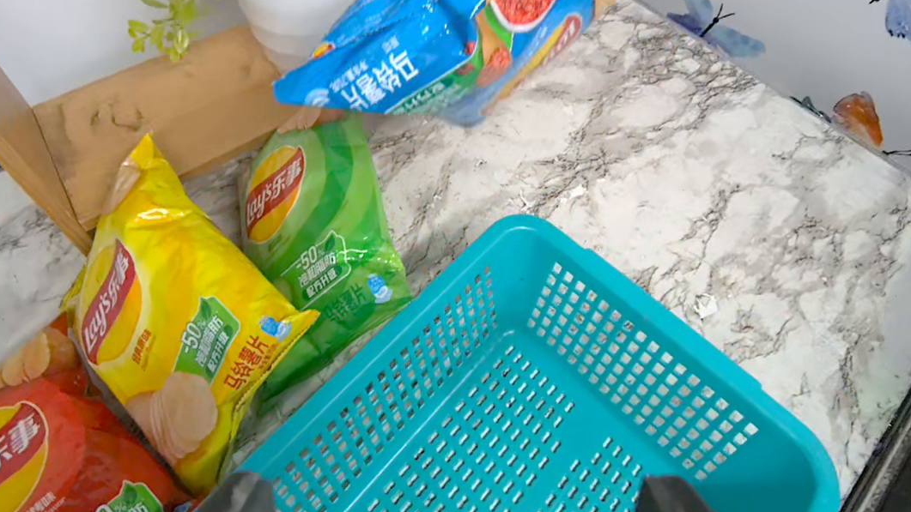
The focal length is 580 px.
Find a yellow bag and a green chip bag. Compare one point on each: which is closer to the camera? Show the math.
Yellow bag: at (184, 326), depth ≈ 37.2 cm
Green chip bag: at (316, 240), depth ≈ 41.3 cm
Compare the depths: 37.2 < 41.3
Closer: yellow bag
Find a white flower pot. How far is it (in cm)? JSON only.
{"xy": [293, 15], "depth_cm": 46.8}
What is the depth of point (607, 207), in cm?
58.0
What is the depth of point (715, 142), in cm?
63.8
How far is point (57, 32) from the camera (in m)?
0.565
